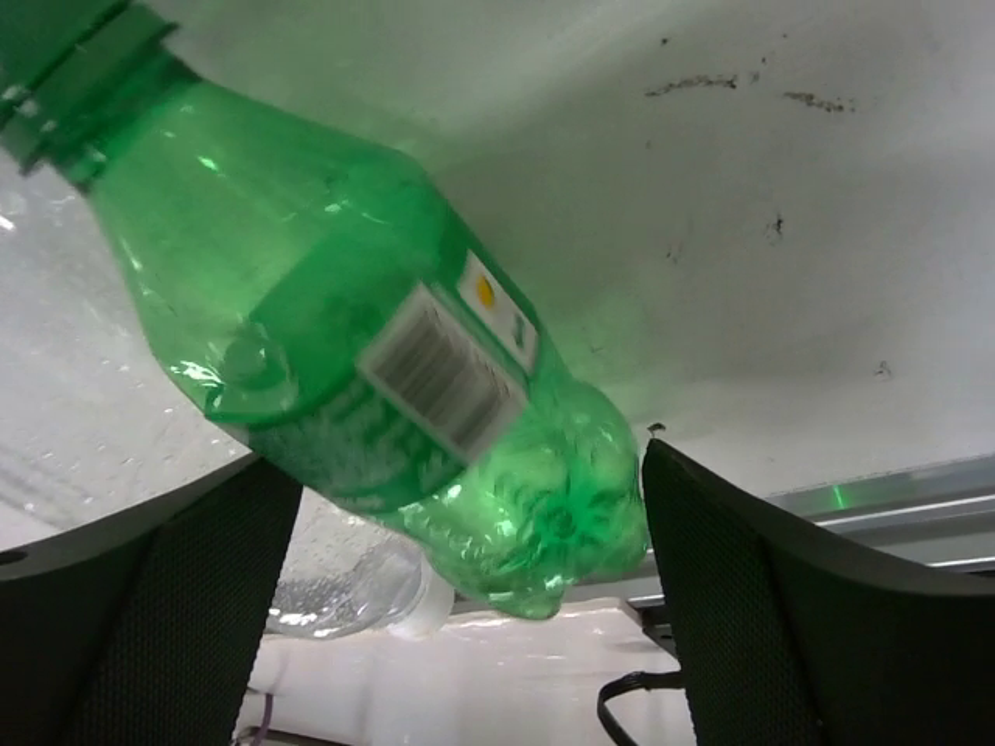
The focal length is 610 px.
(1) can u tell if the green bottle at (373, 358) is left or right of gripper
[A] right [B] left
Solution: B
